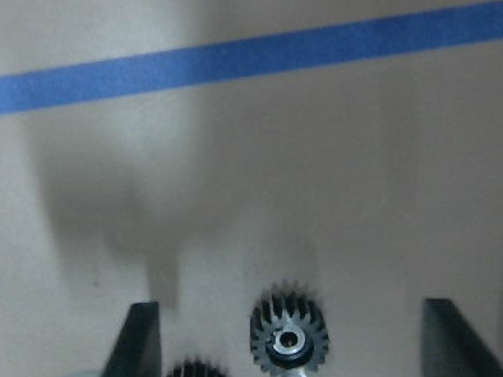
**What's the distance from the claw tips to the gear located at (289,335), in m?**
0.006

